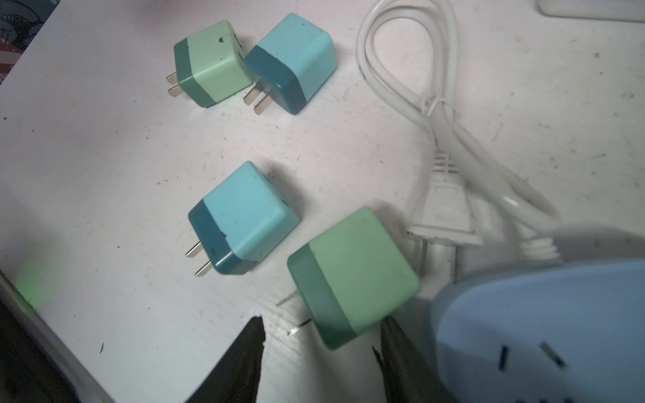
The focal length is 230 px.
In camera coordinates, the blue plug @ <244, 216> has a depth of 11.5 centimetres.
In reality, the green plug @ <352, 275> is 4.5 centimetres wide.
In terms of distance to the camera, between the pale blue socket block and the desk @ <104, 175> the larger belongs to the desk.
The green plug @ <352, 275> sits 9.6 centimetres from the camera.
